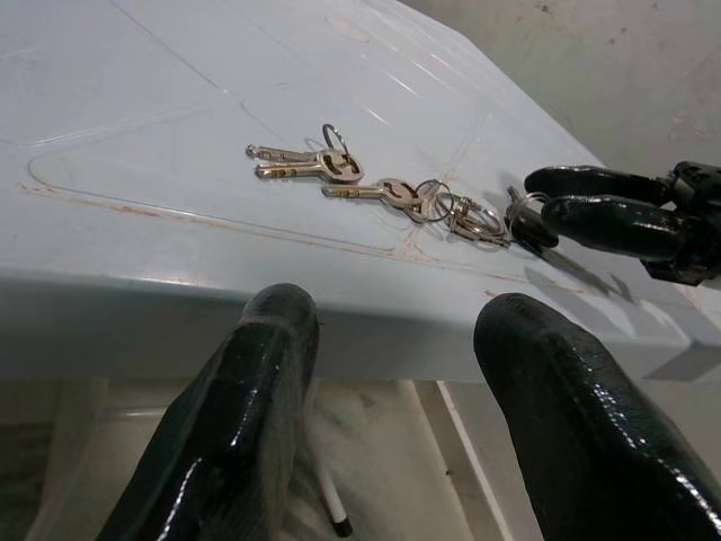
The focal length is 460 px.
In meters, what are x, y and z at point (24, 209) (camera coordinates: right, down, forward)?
(-0.087, -0.016, 0.115)

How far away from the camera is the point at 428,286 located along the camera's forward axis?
0.625 ft

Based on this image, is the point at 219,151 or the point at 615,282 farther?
the point at 615,282

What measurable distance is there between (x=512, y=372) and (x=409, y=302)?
0.091 meters

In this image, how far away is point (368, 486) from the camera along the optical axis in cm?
89.2

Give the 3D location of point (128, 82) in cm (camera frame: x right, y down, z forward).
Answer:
(-9.7, -7.7, 18.5)

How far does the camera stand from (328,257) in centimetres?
16.8

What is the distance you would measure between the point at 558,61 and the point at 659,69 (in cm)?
18.2

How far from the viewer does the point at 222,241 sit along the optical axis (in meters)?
0.144

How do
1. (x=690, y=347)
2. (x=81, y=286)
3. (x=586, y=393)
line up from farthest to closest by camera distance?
(x=690, y=347) → (x=81, y=286) → (x=586, y=393)

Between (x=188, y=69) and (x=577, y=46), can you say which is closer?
(x=188, y=69)

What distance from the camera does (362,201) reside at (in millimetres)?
211

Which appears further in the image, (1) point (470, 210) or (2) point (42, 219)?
(1) point (470, 210)

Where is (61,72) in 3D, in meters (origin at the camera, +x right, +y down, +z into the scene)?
(-0.114, -0.074, 0.169)

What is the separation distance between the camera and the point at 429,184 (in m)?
0.257

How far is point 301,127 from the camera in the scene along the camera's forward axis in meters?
0.226

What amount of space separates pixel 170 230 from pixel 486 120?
37.2 cm

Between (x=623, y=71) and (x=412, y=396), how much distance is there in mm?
796

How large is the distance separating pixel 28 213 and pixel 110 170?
31 millimetres

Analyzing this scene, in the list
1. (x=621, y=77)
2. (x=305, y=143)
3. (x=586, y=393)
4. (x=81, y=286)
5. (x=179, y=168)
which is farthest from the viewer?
(x=621, y=77)

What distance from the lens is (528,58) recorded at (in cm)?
96.1

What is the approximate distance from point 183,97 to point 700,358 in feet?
1.186

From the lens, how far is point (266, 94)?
0.779ft
